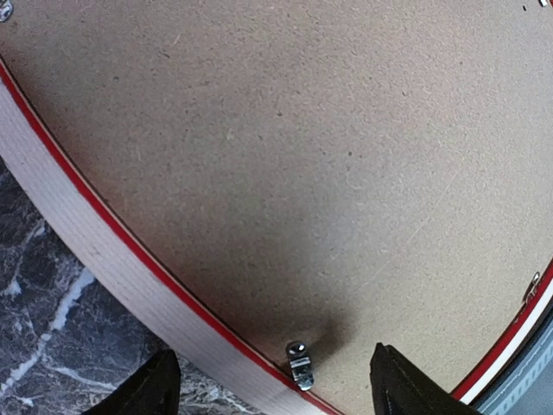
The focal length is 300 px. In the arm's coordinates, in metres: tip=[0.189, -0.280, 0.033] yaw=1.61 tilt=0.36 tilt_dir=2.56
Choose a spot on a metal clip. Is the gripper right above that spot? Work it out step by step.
Metal clip: pixel (296, 350)
Going straight down, the gripper lands at: (268, 347)
Error right in the picture ≈ 0.011 m
Error up in the picture ≈ -0.002 m
Picture right, in the arm's axes = (cos(yaw), sin(yaw)) = (cos(1.61), sin(1.61)) = (-0.039, 0.999)
Picture up, in the arm's axes = (-sin(yaw), cos(yaw)) = (-0.999, -0.039)
Move = error right × picture right + error up × picture up = 0.011 × (-0.039, 0.999) + (-0.002) × (-0.999, -0.039) = (0.002, 0.011) m
Target = tip + move = (0.189, -0.280) + (0.002, 0.011) = (0.191, -0.269) m
Distance to move = √(0.002² + 0.011²) = 0.011 m
Lined up (within 0.02 m)? 0.011 < 0.02, so yes
